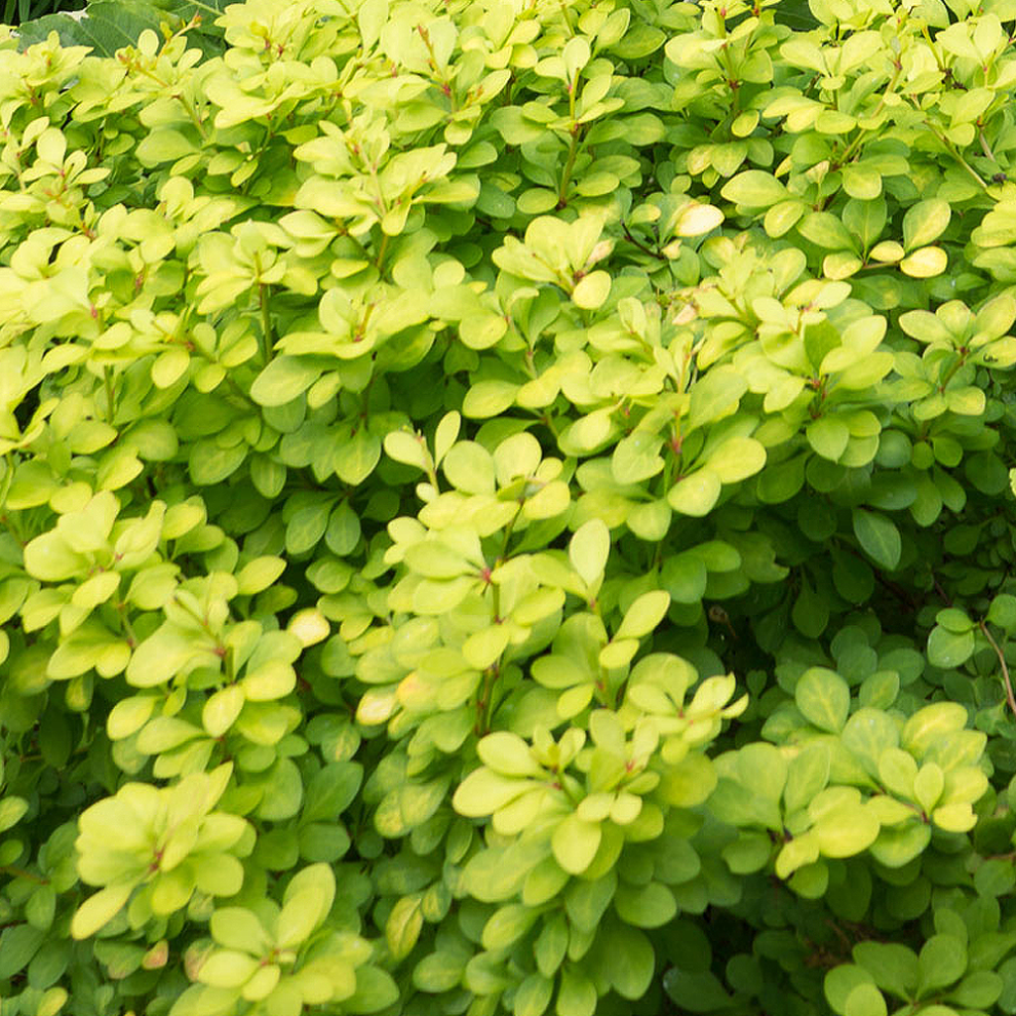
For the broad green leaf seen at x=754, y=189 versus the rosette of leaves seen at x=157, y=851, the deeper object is the broad green leaf.
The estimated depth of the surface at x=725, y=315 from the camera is 50.1 centimetres.
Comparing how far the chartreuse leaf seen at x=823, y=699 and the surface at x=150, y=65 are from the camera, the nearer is the chartreuse leaf seen at x=823, y=699.
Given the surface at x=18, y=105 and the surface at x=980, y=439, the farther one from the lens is the surface at x=18, y=105.
